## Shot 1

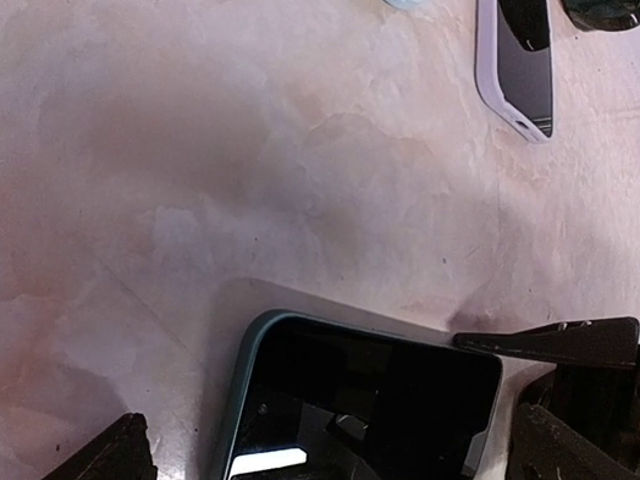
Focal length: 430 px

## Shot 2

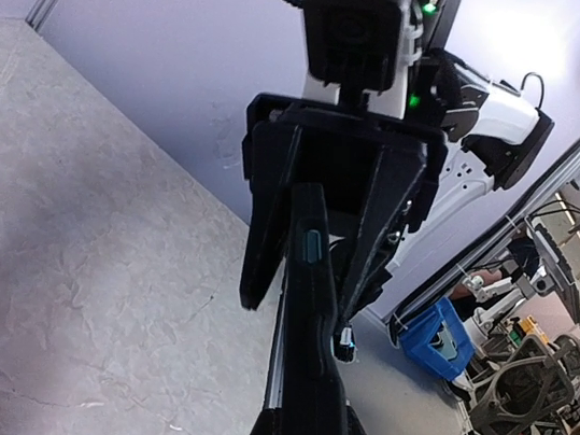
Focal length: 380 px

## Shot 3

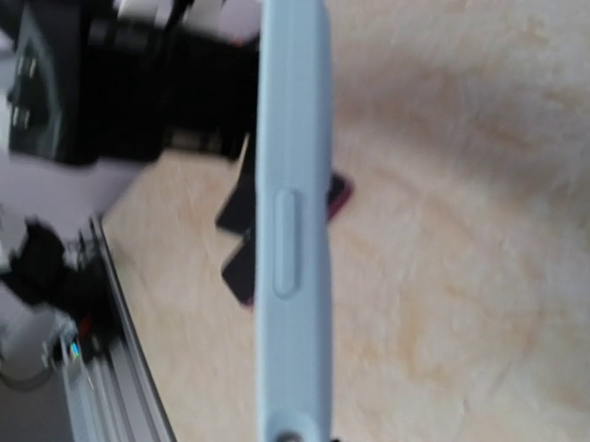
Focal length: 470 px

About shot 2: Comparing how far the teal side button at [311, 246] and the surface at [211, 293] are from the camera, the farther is the surface at [211, 293].
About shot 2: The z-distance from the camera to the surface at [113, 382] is 25.4 cm.
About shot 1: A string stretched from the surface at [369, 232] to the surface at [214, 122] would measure 6.5 cm.
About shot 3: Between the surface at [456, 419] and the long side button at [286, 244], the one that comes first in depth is the long side button at [286, 244].
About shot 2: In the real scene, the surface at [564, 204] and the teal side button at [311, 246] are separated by 79.4 cm, point to point.
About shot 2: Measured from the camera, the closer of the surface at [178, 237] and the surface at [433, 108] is the surface at [433, 108].
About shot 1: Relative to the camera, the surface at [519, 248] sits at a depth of 21.9 cm.
